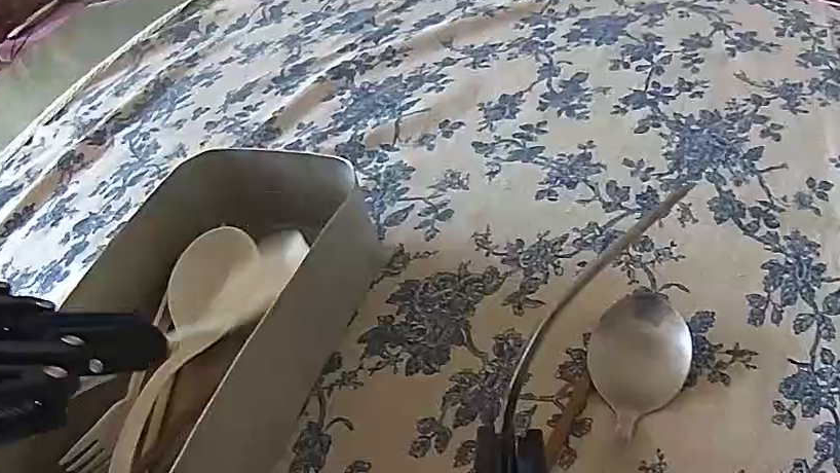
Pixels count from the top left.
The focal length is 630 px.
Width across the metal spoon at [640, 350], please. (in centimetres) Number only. 4.7
